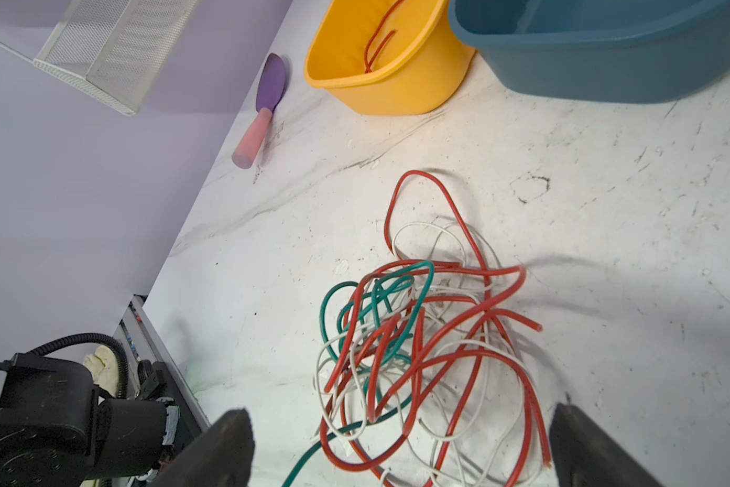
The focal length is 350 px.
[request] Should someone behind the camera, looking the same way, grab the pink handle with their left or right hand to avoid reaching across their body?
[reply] Left.
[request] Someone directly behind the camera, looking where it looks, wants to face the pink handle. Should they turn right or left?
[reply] Left.
